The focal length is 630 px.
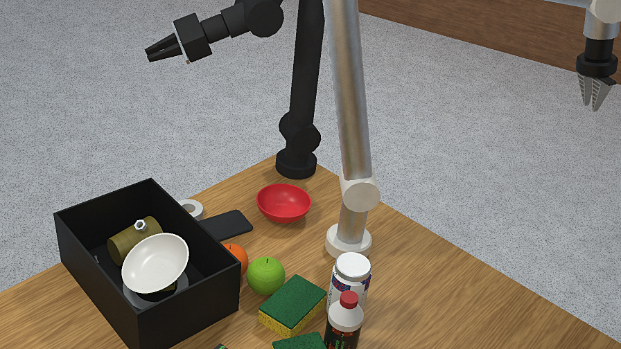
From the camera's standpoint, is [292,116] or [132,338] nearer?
[132,338]

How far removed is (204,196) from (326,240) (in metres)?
0.306

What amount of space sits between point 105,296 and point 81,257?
0.086 metres

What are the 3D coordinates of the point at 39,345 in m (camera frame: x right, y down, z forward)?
(-0.452, 0.285, 1.059)

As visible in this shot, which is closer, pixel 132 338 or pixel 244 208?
pixel 132 338

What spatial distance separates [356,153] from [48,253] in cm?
140.5

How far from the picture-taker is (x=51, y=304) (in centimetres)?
113.2

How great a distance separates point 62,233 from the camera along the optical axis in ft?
3.769

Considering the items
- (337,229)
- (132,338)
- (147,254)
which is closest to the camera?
(132,338)

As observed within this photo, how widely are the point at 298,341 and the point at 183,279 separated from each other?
0.788 ft

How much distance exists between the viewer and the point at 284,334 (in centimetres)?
111.7

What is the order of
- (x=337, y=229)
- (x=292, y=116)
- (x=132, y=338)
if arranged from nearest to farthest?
(x=132, y=338) < (x=337, y=229) < (x=292, y=116)

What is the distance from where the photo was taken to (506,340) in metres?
1.176

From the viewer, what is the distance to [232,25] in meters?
1.226

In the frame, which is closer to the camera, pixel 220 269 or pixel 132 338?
pixel 132 338

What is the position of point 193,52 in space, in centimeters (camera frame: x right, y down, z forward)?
(-22.8, -23.6, 123.2)

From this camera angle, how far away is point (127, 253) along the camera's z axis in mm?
1180

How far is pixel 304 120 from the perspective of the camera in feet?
4.743

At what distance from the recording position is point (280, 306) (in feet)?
3.727

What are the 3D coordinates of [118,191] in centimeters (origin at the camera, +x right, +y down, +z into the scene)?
(-37.1, 3.3, 122.3)

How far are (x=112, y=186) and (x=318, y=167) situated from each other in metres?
1.197

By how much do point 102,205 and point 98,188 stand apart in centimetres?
130.6

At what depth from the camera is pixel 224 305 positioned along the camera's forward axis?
1.128m
